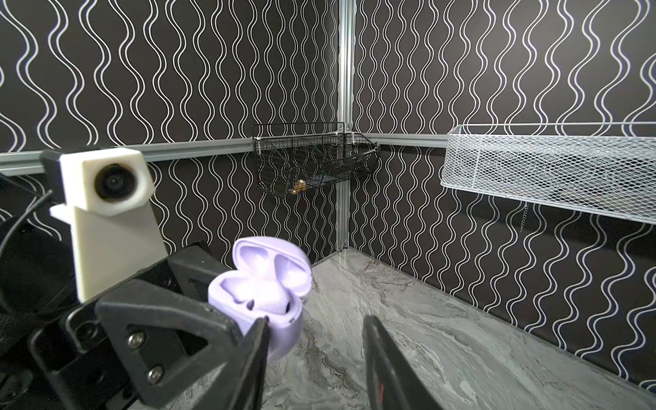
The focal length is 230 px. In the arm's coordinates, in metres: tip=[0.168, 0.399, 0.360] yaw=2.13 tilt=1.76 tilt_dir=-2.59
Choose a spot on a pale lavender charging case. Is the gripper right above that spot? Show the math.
Pale lavender charging case: pixel (267, 259)
Spot straight below the gripper: below the picture
Error right in the picture ≈ -0.023 m
Error up in the picture ≈ 0.025 m
Picture right, in the arm's axes = (cos(yaw), sin(yaw)) = (cos(2.13), sin(2.13)) = (-0.531, 0.848)
Picture up, in the arm's axes = (-sin(yaw), cos(yaw)) = (-0.848, -0.531)
Move = error right * picture right + error up * picture up = -0.023 * (-0.531, 0.848) + 0.025 * (-0.848, -0.531) = (-0.009, -0.033) m
New position = tip + move = (0.168, 0.399) + (-0.009, -0.033) = (0.159, 0.366) m
Distance to move = sqrt((-0.009)^2 + (-0.033)^2) = 0.034 m
Lined up (within 0.02 m)? 0.034 >= 0.02, so no
